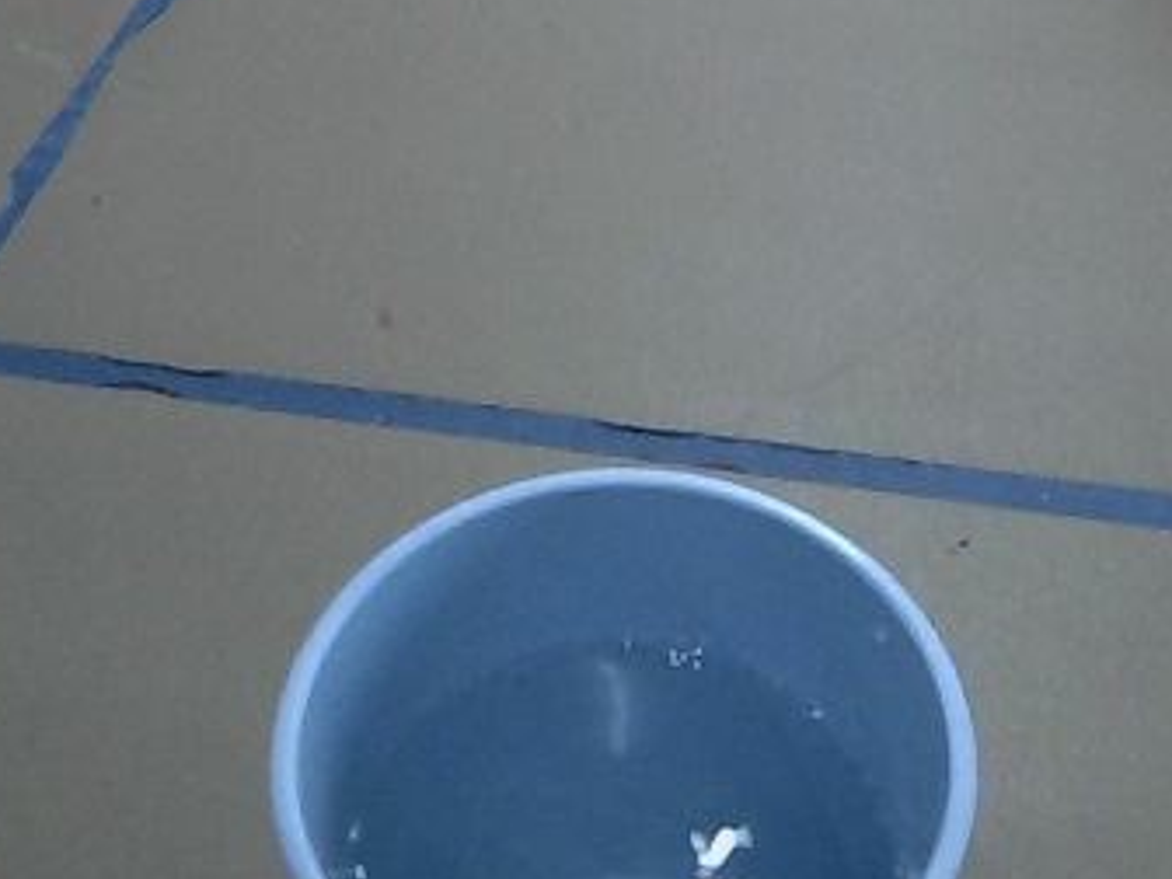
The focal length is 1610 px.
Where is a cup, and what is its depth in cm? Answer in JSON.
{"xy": [626, 765], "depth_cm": 23.3}
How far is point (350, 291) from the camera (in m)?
0.385
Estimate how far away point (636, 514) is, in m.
0.209
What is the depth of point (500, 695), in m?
0.223
